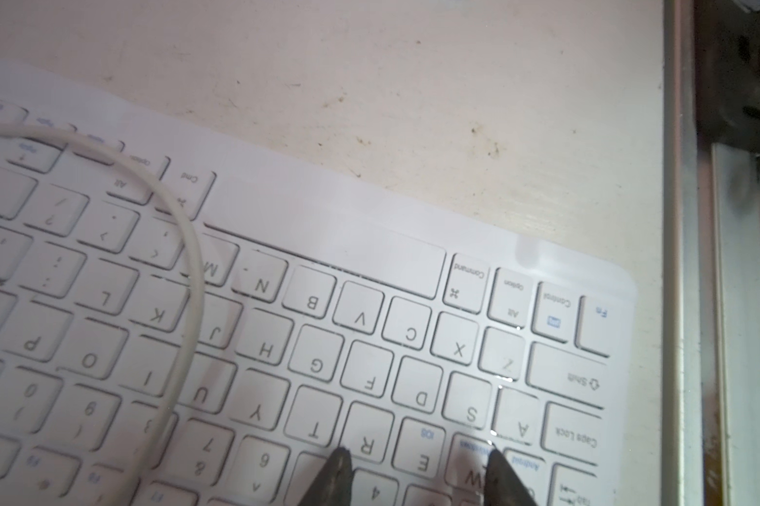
Question: In a left-to-right scan of the image, is the metal rail near (736, 349) met before or after the midpoint?
Answer: after

Question: If only the left half of the picture were blacked out, would the metal rail near (736, 349) be mostly blacked out too?
Answer: no

